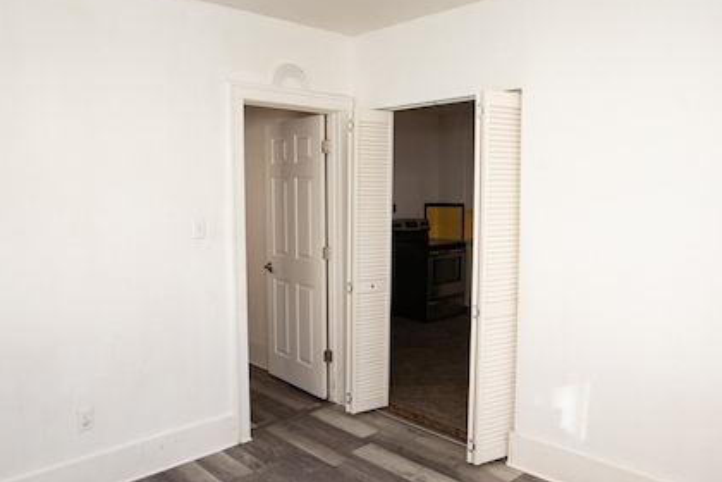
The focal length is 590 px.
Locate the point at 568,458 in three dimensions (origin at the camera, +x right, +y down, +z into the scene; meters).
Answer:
(1.06, 1.11, 3.01)

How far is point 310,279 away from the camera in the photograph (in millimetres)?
4243

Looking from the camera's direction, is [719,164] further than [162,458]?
No

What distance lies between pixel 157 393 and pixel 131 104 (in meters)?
1.53

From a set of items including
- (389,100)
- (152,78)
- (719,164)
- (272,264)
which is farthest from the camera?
(272,264)

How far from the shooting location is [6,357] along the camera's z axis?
2634 millimetres

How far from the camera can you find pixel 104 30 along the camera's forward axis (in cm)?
292

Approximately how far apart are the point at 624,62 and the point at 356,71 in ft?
5.91

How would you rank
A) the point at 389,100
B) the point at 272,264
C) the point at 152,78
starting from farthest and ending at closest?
the point at 272,264
the point at 389,100
the point at 152,78

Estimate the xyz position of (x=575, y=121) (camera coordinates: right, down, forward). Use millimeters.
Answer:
(1040, -577, 2964)

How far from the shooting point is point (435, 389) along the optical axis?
4.44 m

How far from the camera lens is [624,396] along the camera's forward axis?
283 cm

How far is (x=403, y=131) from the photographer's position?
7.40 meters

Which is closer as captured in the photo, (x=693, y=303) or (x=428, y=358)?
(x=693, y=303)

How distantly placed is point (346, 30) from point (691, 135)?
2.18 metres

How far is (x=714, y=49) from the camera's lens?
2527 millimetres

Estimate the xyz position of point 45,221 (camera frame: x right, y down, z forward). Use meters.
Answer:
(-1.48, -0.09, 2.74)

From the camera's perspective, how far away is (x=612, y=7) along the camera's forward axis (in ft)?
9.26

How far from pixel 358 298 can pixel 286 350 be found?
3.08 feet

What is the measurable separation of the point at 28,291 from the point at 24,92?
2.97ft

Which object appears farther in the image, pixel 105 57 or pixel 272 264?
pixel 272 264

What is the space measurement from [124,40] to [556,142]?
2.22m

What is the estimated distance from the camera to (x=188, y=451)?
3.27m
